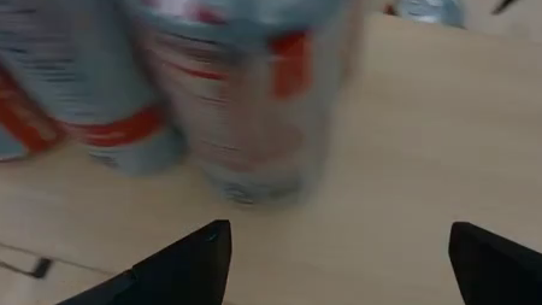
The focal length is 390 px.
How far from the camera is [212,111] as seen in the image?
11.9 centimetres

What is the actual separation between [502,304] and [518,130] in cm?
15.8

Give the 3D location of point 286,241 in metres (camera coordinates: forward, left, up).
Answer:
(0.180, -0.007, -0.042)

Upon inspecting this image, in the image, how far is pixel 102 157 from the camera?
183 millimetres

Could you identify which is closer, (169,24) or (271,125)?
(169,24)

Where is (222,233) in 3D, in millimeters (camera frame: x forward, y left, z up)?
(98, 12, -20)

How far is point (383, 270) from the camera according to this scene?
170mm

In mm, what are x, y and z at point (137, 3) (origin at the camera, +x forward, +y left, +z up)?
(98, 31, 35)

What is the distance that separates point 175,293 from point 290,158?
80mm

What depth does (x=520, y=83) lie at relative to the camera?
21.7 cm

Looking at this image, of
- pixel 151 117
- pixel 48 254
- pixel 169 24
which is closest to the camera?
pixel 169 24

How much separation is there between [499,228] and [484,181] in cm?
2.5

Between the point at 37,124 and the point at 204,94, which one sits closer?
the point at 204,94

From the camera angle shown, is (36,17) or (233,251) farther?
(233,251)

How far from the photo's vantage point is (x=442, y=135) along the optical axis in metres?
0.20

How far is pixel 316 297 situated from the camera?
166mm

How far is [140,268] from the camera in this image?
0.250ft

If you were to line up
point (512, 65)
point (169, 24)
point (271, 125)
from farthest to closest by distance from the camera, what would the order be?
1. point (512, 65)
2. point (271, 125)
3. point (169, 24)

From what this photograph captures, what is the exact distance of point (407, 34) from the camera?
24.1 centimetres

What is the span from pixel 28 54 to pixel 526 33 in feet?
1.63

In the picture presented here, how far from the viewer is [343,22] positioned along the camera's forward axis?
0.11m

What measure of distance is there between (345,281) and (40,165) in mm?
162

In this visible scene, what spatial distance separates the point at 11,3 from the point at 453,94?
202 millimetres
